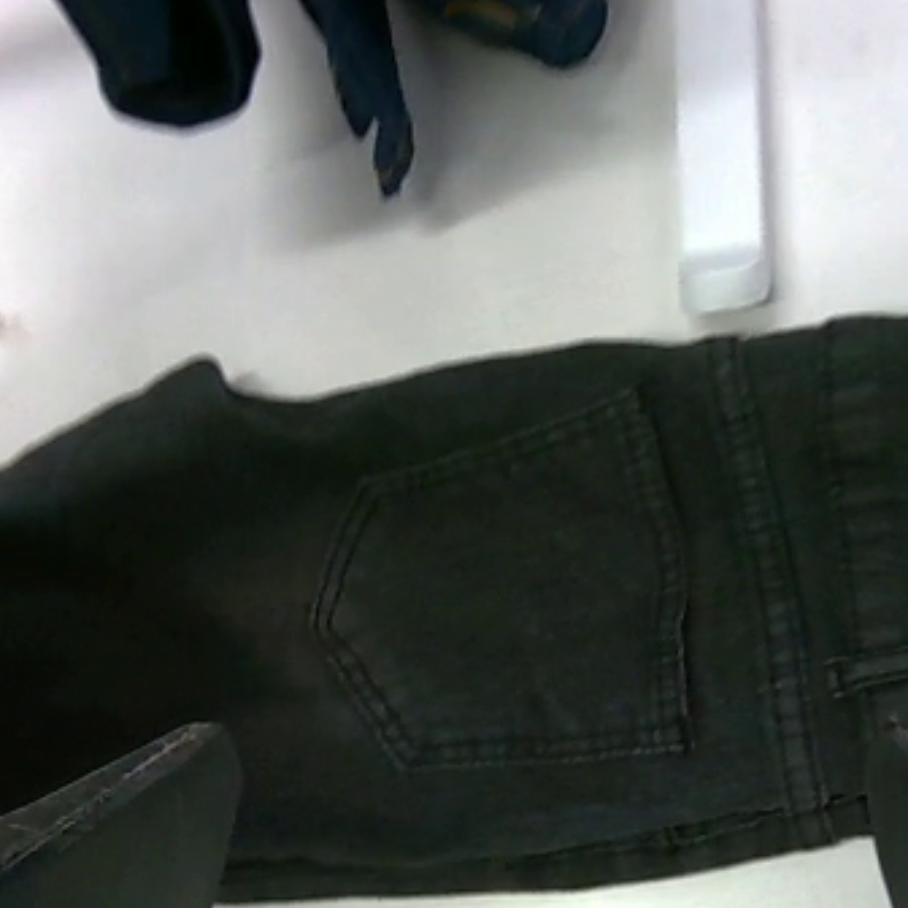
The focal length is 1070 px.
| range to the back pocket at (514, 595) from gripper tips | 21 cm. |
